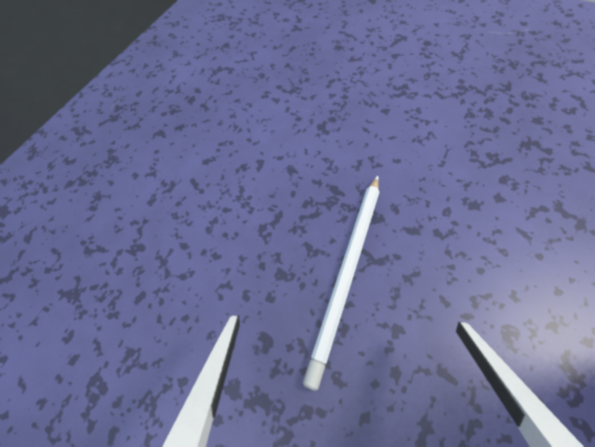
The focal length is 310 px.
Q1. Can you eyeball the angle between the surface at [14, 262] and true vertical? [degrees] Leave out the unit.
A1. 90

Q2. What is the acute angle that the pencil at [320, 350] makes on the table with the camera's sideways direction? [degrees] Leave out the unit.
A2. 69

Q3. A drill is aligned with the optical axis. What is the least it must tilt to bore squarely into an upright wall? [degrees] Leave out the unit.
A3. 62

